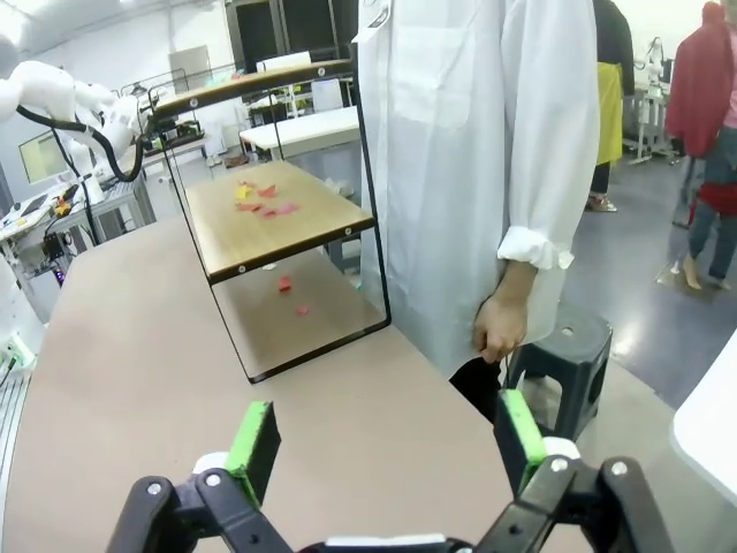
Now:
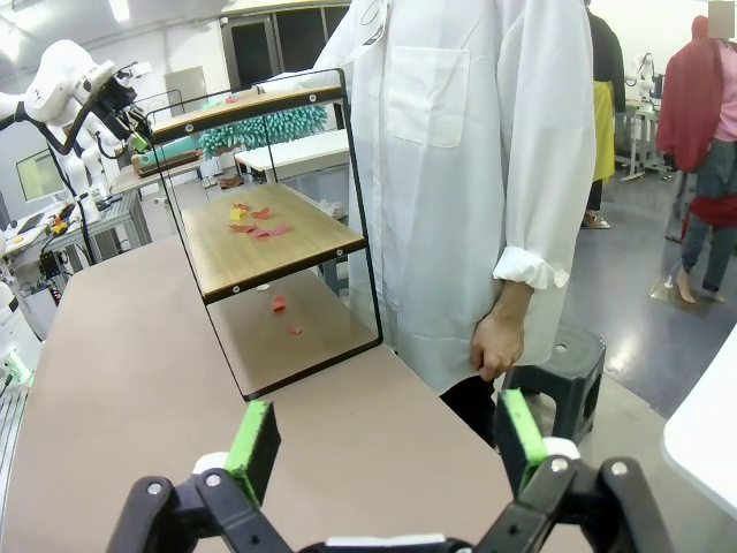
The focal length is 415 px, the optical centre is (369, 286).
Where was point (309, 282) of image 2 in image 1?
[315, 262]
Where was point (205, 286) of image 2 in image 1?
[210, 266]
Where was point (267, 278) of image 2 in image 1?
[274, 257]
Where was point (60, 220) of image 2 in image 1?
[64, 201]
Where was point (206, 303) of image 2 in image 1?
[211, 283]
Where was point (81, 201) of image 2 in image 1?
[84, 181]
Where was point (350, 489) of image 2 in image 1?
[358, 473]
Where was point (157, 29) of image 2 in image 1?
[161, 8]
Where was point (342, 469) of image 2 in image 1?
[350, 453]
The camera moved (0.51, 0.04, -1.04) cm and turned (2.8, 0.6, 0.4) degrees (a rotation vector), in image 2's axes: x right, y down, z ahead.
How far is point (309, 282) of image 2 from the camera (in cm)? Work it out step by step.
Same point in image 1: (315, 262)
Lens distortion: small
Without the rotation = (315, 262) rotated by (-2.8, -0.6, -0.4) degrees = (311, 283)
Shift in x = 311 - 309 = 2 px, too small to triangulate
Depth by eye: about 76.8 cm
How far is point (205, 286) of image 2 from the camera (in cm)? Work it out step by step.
Same point in image 1: (210, 266)
Lens distortion: too large to triangulate
Depth by eye: about 44.9 cm
